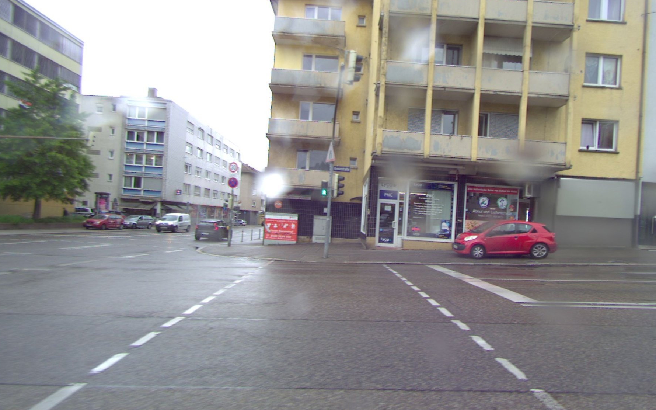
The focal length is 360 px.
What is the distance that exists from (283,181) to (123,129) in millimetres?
33912

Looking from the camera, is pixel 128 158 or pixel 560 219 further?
pixel 128 158

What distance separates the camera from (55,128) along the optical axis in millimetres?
30172

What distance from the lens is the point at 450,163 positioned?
54.9 ft

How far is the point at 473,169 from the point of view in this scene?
54.9 ft

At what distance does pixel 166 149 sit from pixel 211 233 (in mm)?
24908

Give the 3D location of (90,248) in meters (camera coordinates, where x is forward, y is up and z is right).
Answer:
(16.72, -1.90, -10.71)

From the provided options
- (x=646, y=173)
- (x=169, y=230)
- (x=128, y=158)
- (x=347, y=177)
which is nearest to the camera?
(x=646, y=173)

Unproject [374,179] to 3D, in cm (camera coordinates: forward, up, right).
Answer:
(1711, 116, 222)

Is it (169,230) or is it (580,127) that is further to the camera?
(169,230)

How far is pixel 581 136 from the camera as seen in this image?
17316 millimetres

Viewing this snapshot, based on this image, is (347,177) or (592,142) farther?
(347,177)

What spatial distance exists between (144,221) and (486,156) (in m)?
36.5

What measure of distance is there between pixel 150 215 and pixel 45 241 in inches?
1269

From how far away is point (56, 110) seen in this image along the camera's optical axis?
31.1 meters

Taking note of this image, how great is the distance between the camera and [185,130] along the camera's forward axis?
52.0 m

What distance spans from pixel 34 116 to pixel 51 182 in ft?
20.8

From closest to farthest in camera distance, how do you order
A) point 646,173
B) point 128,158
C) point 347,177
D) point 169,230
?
point 646,173
point 347,177
point 169,230
point 128,158

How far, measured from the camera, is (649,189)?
17.3m

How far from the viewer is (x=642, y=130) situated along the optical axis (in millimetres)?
17017

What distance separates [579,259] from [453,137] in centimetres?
666

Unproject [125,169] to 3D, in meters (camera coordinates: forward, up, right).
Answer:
(46.09, 4.29, -25.12)

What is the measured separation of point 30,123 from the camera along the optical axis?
30733mm
